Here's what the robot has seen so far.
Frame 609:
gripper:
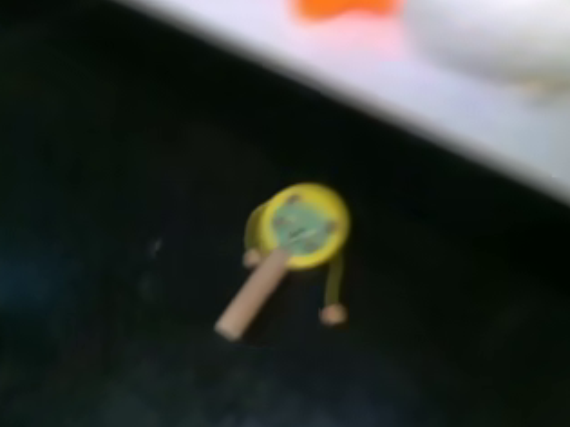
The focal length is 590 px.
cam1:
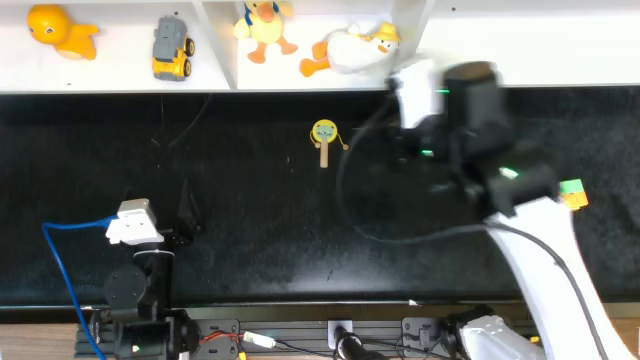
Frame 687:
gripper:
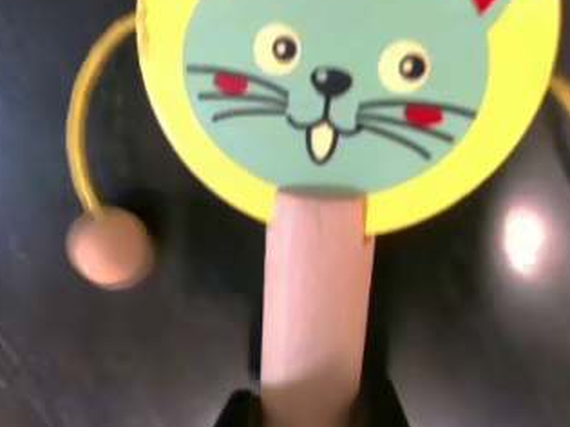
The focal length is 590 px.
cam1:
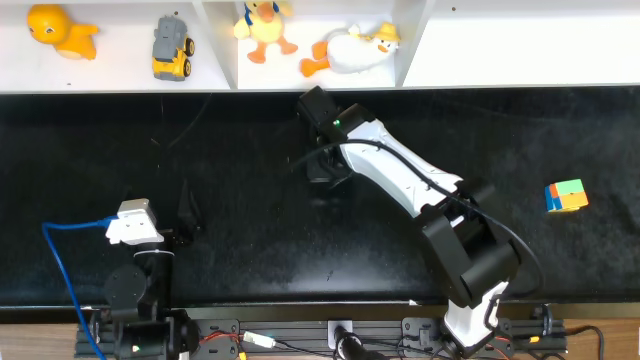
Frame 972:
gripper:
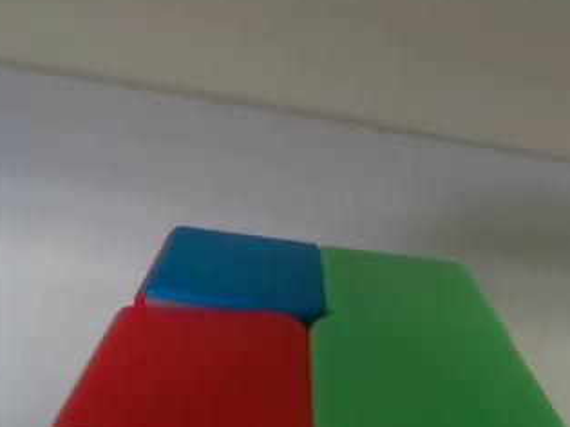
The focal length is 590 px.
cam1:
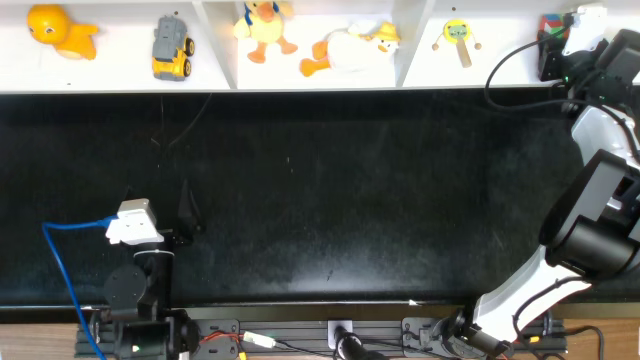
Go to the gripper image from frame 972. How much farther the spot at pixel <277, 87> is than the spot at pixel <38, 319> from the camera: 5.9 cm.
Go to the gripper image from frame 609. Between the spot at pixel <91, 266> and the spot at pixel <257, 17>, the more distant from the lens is the spot at pixel <91, 266>.
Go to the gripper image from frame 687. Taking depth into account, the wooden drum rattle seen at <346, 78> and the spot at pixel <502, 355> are 5.5 cm apart.
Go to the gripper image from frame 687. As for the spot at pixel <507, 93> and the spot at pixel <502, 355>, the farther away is the spot at pixel <502, 355>.
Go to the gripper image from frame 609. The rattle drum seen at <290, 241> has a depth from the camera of 36.3 cm.
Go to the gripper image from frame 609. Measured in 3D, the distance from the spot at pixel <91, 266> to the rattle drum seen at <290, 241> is 13.5 cm.
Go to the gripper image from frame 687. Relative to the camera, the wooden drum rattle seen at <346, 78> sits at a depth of 7.9 cm.
